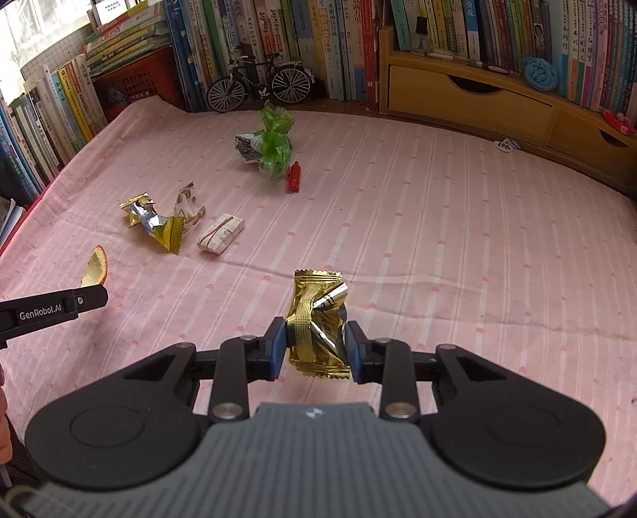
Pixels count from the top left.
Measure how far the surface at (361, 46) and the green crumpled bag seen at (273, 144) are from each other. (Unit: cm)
It comes to 23.4 cm.

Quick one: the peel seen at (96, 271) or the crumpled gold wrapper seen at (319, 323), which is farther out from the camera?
I think the peel.

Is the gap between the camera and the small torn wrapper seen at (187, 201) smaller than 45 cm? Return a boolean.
true

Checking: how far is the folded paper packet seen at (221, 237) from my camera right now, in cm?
Its depth is about 26.3 cm.

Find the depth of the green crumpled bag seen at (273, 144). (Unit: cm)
Its depth is about 28.3 cm.

